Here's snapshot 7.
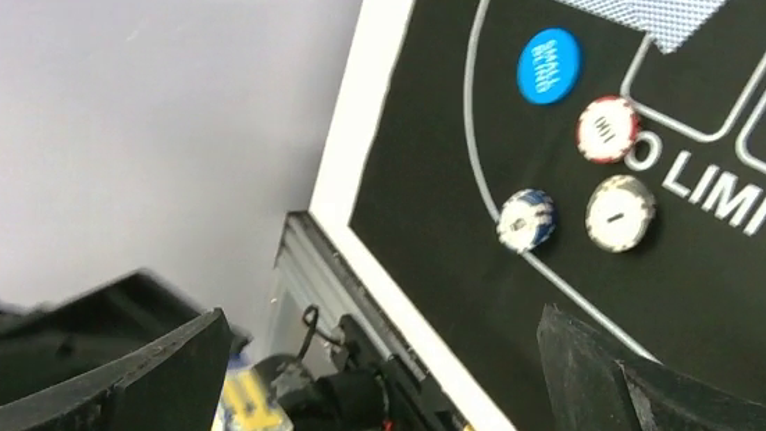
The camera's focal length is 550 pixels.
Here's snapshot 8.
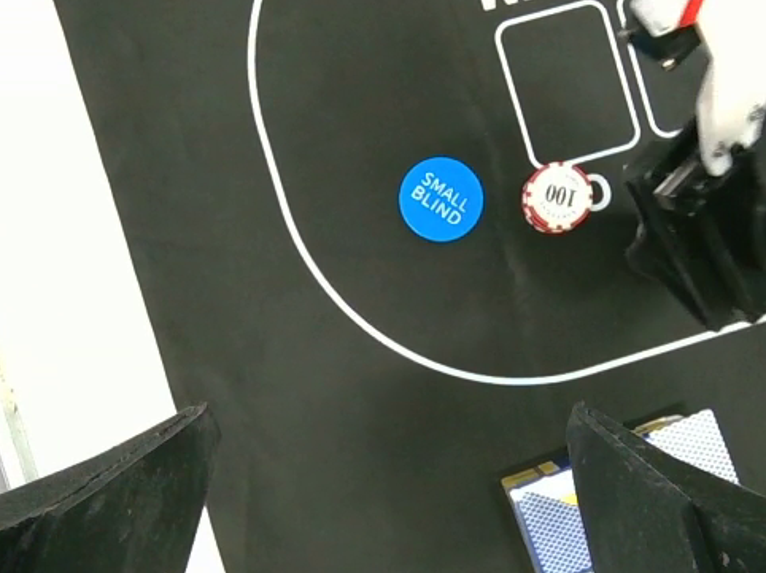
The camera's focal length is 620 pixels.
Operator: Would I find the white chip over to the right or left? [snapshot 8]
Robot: right
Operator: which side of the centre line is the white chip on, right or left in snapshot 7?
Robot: right
